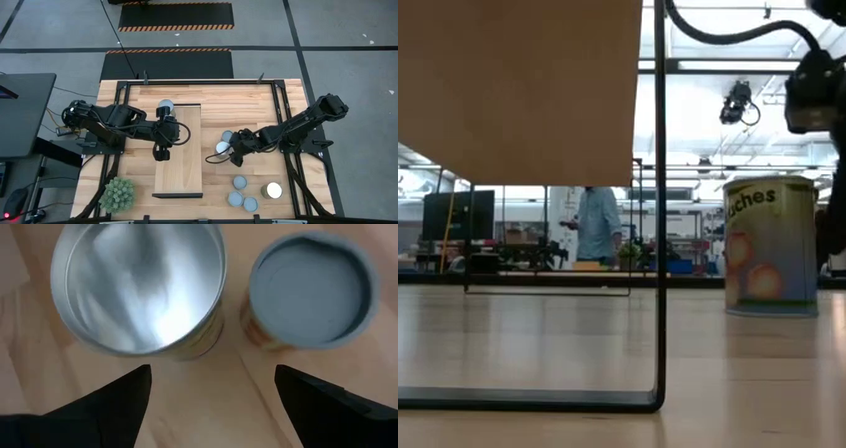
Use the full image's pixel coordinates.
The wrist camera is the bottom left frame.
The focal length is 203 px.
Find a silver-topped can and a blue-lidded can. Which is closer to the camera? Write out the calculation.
Silver-topped can: at (138, 289), depth ≈ 7.5 cm
Blue-lidded can: at (312, 286), depth ≈ 11.0 cm
Comparison: 7.5 < 11.0
Closer to the camera: silver-topped can
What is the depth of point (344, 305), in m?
0.107
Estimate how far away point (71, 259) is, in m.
0.077
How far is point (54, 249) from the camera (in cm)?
19.4
